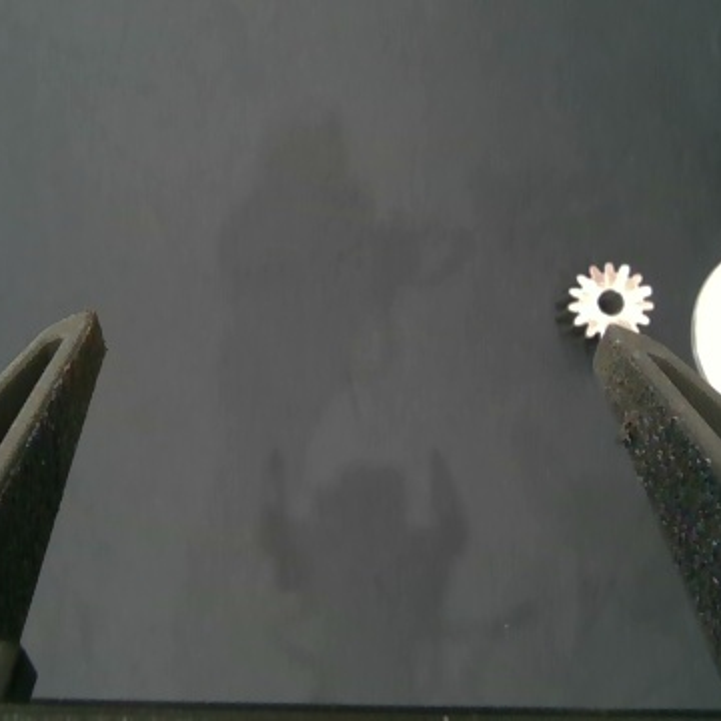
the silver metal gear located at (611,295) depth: 40.7 cm.
